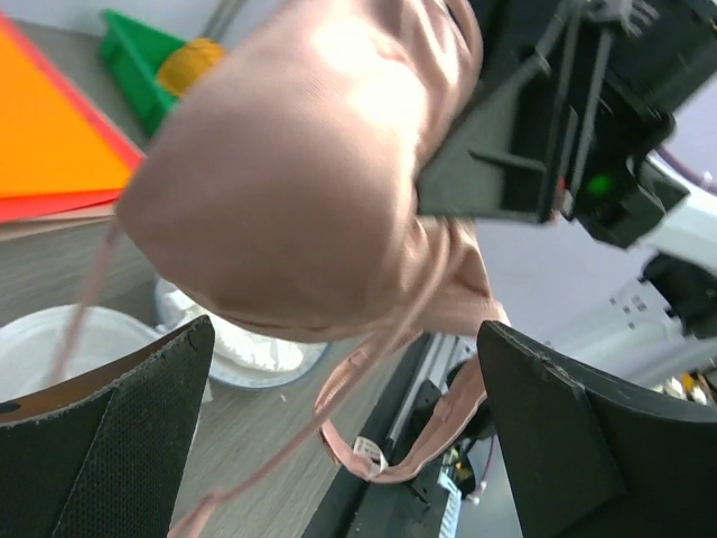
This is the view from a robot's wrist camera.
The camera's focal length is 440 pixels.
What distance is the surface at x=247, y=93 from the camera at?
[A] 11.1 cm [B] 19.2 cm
[A]
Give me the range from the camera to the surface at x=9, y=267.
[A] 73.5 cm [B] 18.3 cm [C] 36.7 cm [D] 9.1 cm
[C]
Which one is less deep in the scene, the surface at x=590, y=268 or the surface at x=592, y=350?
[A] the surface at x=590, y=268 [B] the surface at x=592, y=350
[B]
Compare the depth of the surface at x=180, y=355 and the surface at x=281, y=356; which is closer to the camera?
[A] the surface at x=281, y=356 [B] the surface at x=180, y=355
[B]
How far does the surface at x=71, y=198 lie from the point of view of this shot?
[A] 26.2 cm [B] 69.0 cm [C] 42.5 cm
[C]
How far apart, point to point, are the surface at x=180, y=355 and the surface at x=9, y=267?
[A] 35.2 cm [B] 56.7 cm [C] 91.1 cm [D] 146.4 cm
[A]
